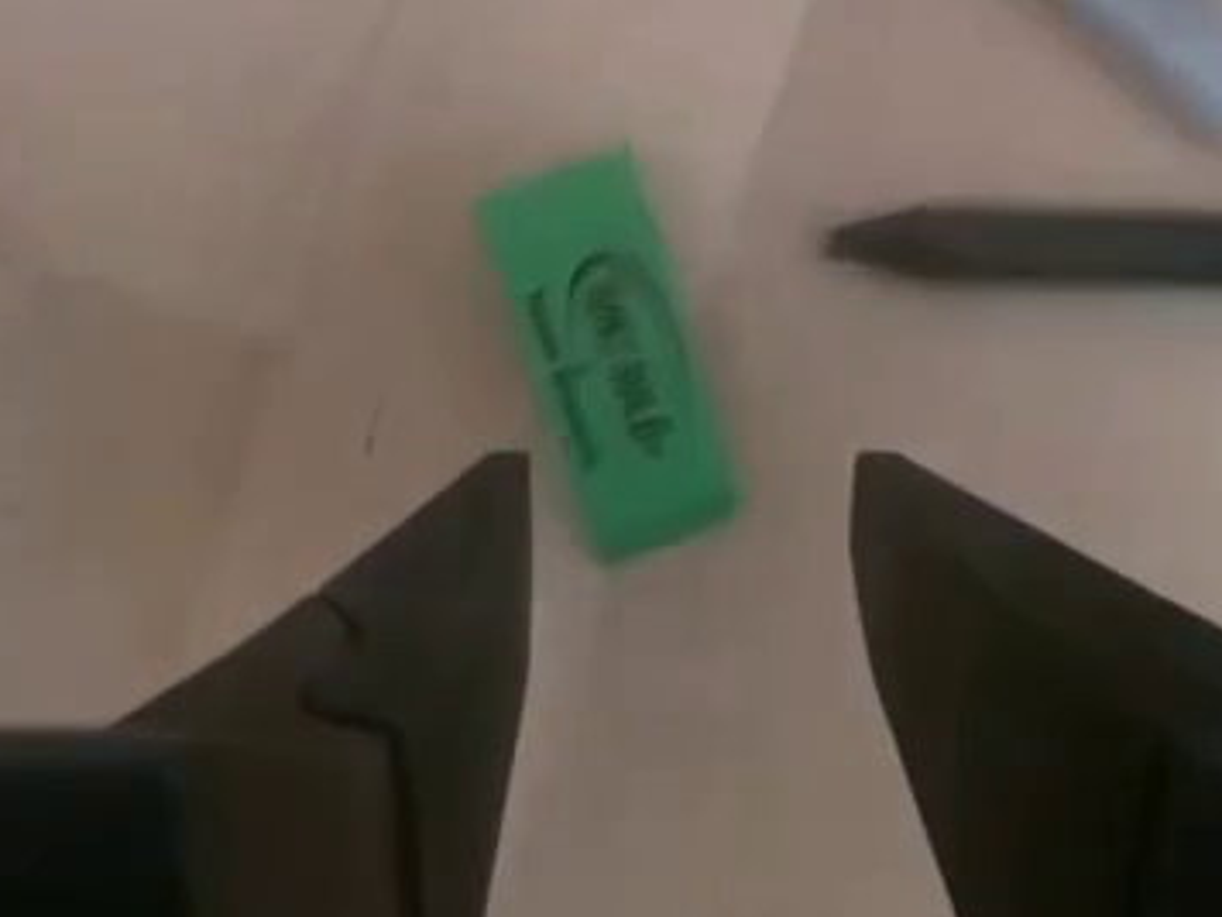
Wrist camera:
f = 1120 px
Question: How far from the camera would you say the green eraser at column 574, row 238 is in centimeters? Return JSON.
Answer: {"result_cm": 12.8}

Question: Ignore everything else; how wide is the green eraser at column 574, row 238 in centimeters? Return JSON.
Answer: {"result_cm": 1.9}

